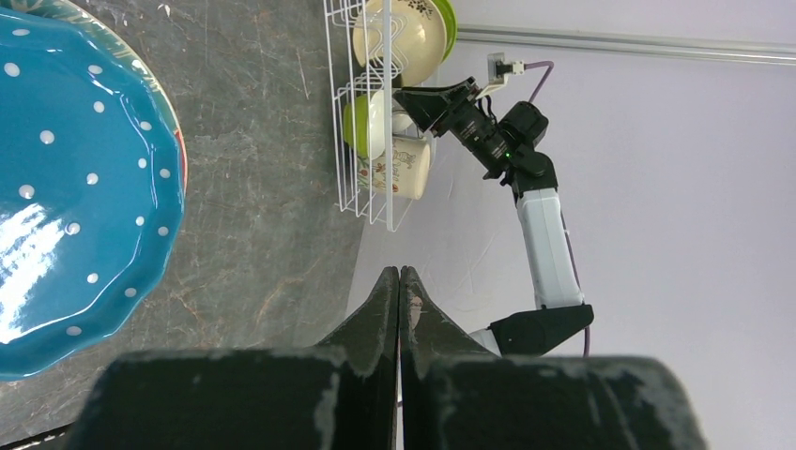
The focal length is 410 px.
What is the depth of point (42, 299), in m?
0.24
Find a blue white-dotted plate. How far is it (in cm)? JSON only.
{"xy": [89, 145], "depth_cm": 25.7}
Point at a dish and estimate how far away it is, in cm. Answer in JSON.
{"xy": [421, 41], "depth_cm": 66.6}
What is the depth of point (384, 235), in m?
0.90
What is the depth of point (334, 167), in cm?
68.0
